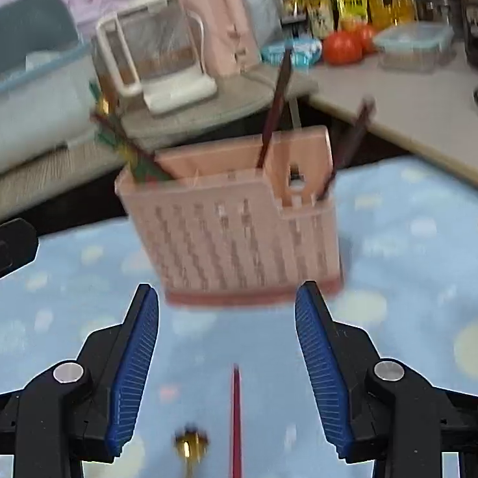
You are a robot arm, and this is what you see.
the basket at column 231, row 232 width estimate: 0.18 m.
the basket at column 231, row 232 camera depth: 0.34 m.
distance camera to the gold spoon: 0.26 m.
